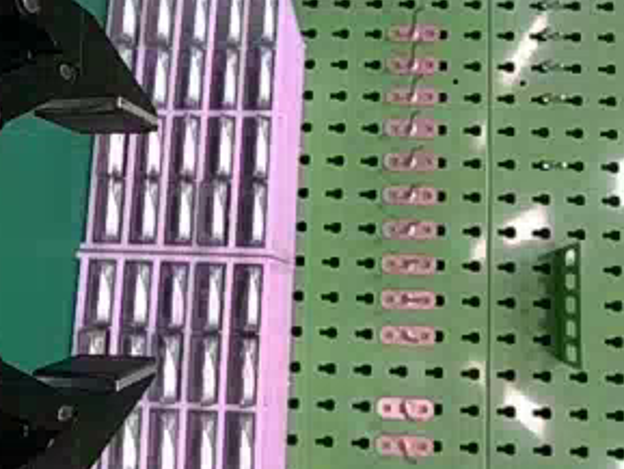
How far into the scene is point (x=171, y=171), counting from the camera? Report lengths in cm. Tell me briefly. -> In camera coordinates, point (x=171, y=171) has a depth of 56.0 centimetres.
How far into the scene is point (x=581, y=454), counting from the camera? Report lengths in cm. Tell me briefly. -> In camera coordinates, point (x=581, y=454) has a depth of 60.3 centimetres.
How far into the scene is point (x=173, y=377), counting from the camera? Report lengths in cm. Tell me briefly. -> In camera coordinates, point (x=173, y=377) has a depth of 51.9 centimetres.
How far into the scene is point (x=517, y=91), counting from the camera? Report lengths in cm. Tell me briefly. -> In camera coordinates, point (x=517, y=91) has a depth of 66.5 centimetres.
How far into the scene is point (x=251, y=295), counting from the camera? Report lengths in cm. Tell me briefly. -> In camera coordinates, point (x=251, y=295) has a depth of 52.0 centimetres.
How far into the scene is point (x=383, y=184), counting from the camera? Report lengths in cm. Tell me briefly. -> In camera coordinates, point (x=383, y=184) has a depth of 67.5 centimetres.
